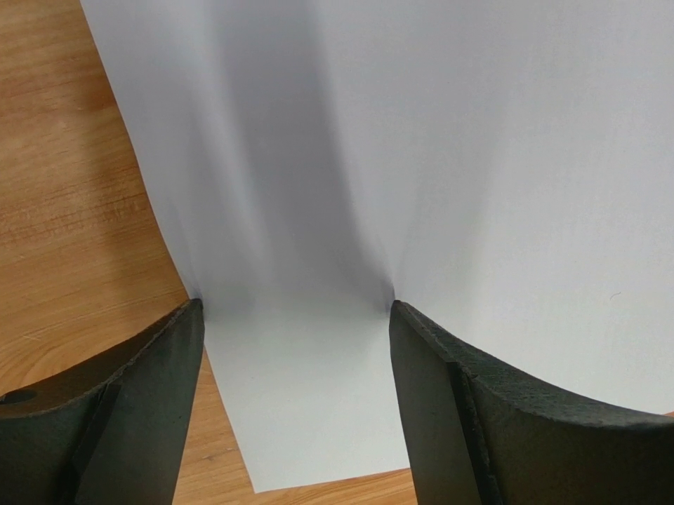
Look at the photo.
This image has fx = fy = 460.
The camera is separated from point (212, 71) by 116 millimetres.
As the crow flies, point (274, 271) to point (112, 88) is 71 millimetres.
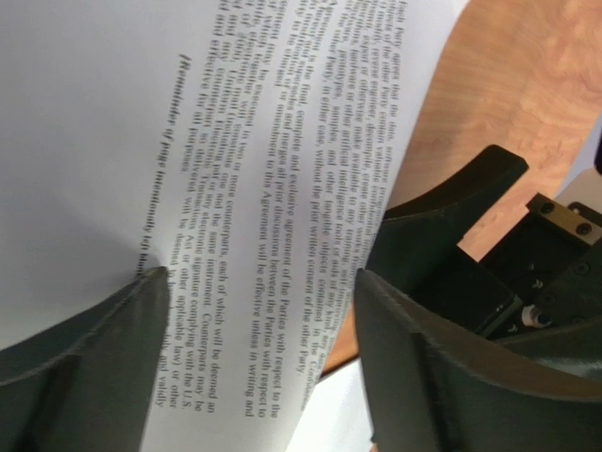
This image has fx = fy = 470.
The camera is separated from point (52, 314) by 122 millimetres.
As the crow flies, point (219, 179) to point (52, 314) is 62 millimetres.
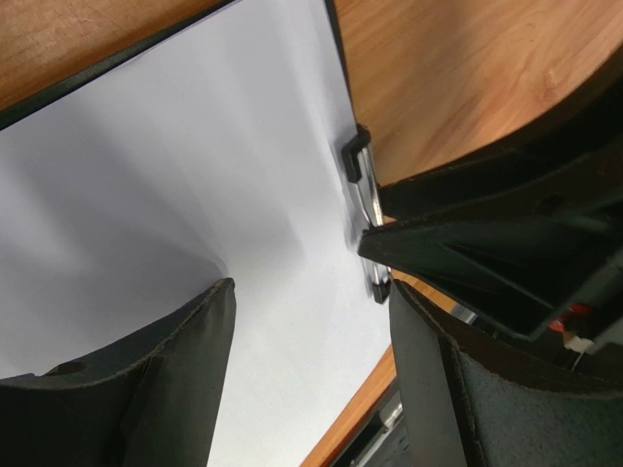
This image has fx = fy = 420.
The camera is separated from point (343, 126) by 174 millimetres.
As the crow flies, point (19, 56) to point (503, 78) is 248 millimetres.
